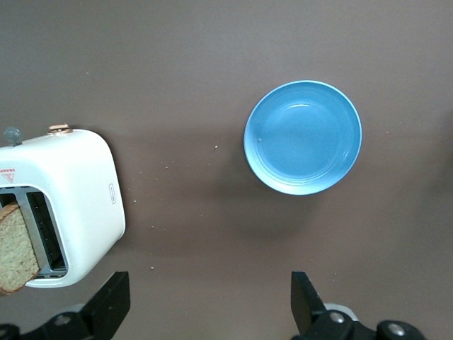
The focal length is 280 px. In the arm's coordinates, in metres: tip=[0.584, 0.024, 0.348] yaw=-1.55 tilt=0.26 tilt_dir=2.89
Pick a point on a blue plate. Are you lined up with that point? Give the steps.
Blue plate: pixel (302, 137)
Spot straight below the gripper: (236, 142)
Error right in the picture ~ 0.118 m
Error up in the picture ~ 0.009 m
Picture right, in the arm's axes = (cos(yaw), sin(yaw)) = (cos(-1.55), sin(-1.55)) = (0.021, -1.000)
Picture up, in the arm's axes = (-sin(yaw), cos(yaw)) = (1.000, 0.021)
Move = error right * picture right + error up * picture up = 0.118 * (0.021, -1.000) + 0.009 * (1.000, 0.021) = (0.011, -0.118) m
Goal = tip + move = (0.584, 0.024) + (0.011, -0.118) = (0.595, -0.094) m
Length of the move = sqrt(0.011**2 + (-0.118)**2) = 0.119 m
Lined up (within 0.02 m)? 0.119 >= 0.02, so no
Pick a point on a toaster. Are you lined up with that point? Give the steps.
Toaster: pixel (59, 173)
Spot straight below the gripper: (236, 142)
Error right in the picture ~ -0.235 m
Error up in the picture ~ -0.006 m
Picture right, in the arm's axes = (cos(yaw), sin(yaw)) = (cos(-1.55), sin(-1.55)) = (0.021, -1.000)
Picture up, in the arm's axes = (-sin(yaw), cos(yaw)) = (1.000, 0.021)
Move = error right * picture right + error up * picture up = -0.235 * (0.021, -1.000) + (-0.006) * (1.000, 0.021) = (-0.011, 0.235) m
Goal = tip + move = (0.584, 0.024) + (-0.011, 0.235) = (0.573, 0.259) m
Length of the move = sqrt((-0.011)**2 + 0.235**2) = 0.235 m
Lined up (within 0.02 m)? 0.235 >= 0.02, so no
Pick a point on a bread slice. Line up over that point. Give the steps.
Bread slice: pixel (19, 267)
Spot straight below the gripper: (236, 142)
Error right in the picture ~ -0.295 m
Error up in the picture ~ -0.130 m
Picture right, in the arm's axes = (cos(yaw), sin(yaw)) = (cos(-1.55), sin(-1.55)) = (0.021, -1.000)
Picture up, in the arm's axes = (-sin(yaw), cos(yaw)) = (1.000, 0.021)
Move = error right * picture right + error up * picture up = -0.295 * (0.021, -1.000) + (-0.130) * (1.000, 0.021) = (-0.136, 0.292) m
Goal = tip + move = (0.584, 0.024) + (-0.136, 0.292) = (0.448, 0.316) m
Length of the move = sqrt((-0.136)**2 + 0.292**2) = 0.322 m
Lined up already (within 0.02 m)? 0.322 >= 0.02, so no
